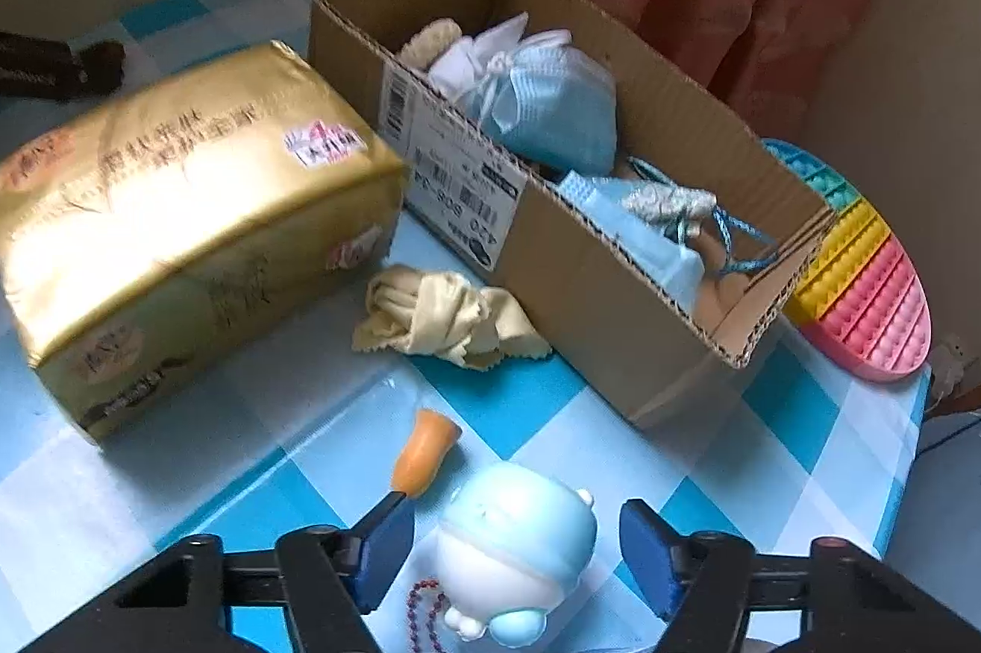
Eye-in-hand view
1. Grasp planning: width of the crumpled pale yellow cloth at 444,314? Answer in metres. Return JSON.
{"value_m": 0.030}
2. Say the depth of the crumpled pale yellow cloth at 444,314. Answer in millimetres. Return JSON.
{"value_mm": 186}
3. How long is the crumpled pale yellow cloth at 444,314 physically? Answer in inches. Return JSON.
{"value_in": 2.6}
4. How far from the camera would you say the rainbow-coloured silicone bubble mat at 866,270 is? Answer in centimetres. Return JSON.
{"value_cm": 33.2}
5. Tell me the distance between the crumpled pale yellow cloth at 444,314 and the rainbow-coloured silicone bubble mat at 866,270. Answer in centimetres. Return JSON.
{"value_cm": 31.3}
